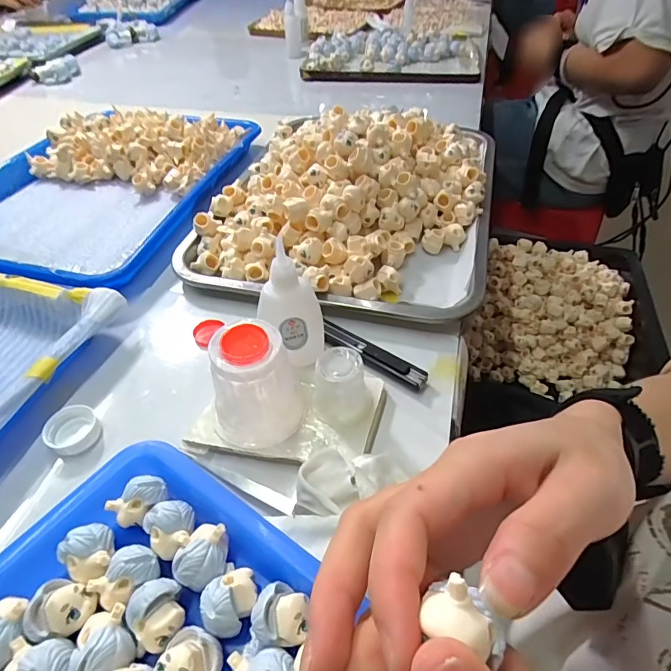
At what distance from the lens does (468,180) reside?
42.4 centimetres

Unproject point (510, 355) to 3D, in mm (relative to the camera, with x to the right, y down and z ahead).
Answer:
(240, 27, 616)

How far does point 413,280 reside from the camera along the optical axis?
382 mm

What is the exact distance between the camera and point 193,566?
206mm

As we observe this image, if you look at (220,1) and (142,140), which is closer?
(142,140)

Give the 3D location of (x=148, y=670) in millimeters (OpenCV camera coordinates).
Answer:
(-77, 139, 185)

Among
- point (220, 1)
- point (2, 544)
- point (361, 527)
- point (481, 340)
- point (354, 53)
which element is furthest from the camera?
point (220, 1)

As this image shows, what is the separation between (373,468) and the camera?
0.245 metres

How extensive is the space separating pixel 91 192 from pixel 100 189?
0.42 inches

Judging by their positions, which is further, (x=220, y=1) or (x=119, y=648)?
(x=220, y=1)

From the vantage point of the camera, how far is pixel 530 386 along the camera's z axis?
59.6cm

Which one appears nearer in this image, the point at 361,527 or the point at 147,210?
the point at 361,527

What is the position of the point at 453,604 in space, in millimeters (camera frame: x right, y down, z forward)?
(31, 71, 118)

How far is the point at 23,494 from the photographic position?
26.1 cm

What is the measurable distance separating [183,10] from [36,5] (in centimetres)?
32.2

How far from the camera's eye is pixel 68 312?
33.9cm

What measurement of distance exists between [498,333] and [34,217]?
22.47 inches

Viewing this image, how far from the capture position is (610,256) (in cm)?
67.3

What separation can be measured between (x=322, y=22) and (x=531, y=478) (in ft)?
3.387

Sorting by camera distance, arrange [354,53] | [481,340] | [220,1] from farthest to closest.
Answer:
[220,1]
[354,53]
[481,340]

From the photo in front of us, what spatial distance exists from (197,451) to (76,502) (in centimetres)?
6.5

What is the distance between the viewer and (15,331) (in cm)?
34.6

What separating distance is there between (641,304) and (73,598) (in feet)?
2.278
